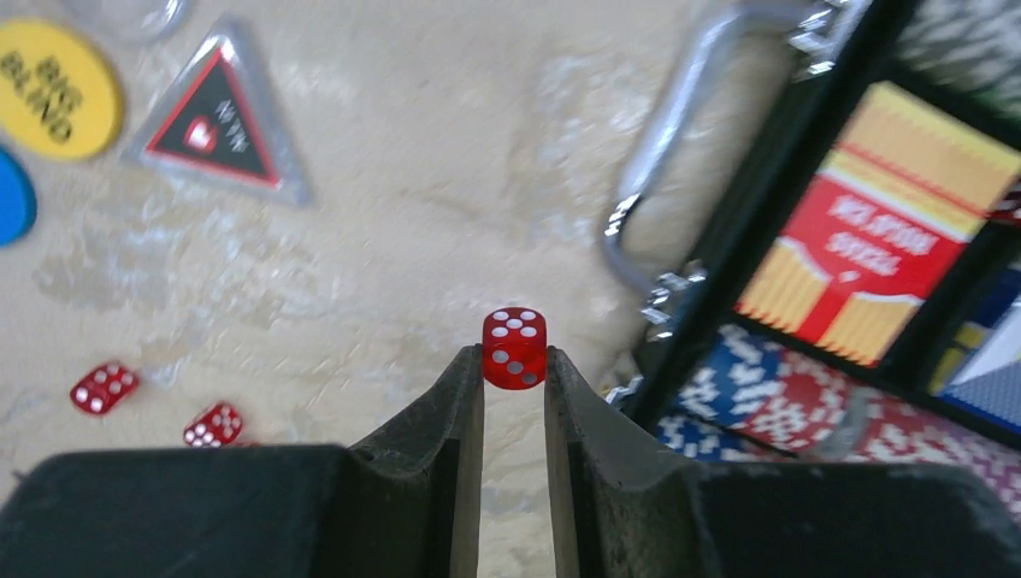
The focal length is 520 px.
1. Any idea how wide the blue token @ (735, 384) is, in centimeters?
2.8 centimeters
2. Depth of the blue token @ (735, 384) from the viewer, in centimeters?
19.3 centimeters
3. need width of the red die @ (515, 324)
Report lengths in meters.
0.017 meters
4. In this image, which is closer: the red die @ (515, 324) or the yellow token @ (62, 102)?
The red die
